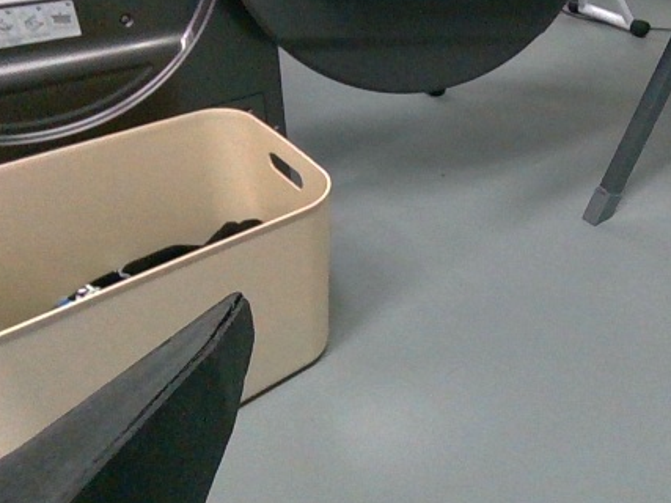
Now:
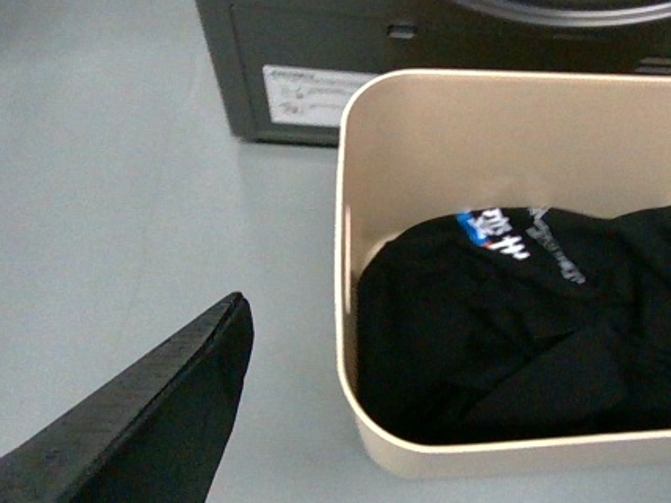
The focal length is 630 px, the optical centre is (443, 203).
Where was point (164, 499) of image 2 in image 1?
on the gripper
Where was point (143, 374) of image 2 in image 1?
on the gripper
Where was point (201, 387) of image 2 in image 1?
on the gripper
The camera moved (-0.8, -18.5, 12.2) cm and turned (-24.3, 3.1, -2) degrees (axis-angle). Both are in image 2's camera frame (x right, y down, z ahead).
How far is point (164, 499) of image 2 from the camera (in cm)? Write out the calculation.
Same point in image 1: it moves with the camera, so can't triangulate
Estimated depth ≈ 7.7 cm
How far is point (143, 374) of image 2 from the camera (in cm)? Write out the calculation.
Same point in image 1: it moves with the camera, so can't triangulate
Estimated depth ≈ 7.6 cm
